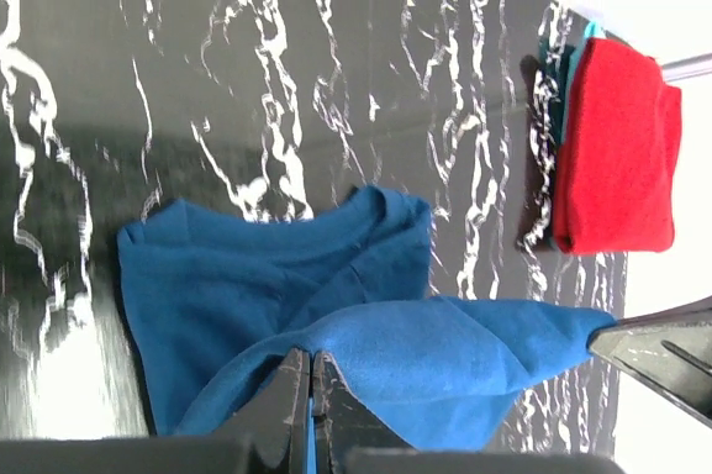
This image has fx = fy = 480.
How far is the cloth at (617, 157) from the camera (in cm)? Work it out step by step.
Real size ≈ 20.4 cm
Edge pixels: (611, 251), (626, 45)
Size in pixels = √((626 − 611)² + (251 − 45)²) = 207 px
Distance = focal length × real size ÷ size in pixels = 480 × 20.4 ÷ 207 = 47.3 cm
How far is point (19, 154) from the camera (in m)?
0.199
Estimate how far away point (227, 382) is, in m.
0.170
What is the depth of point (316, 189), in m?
0.301
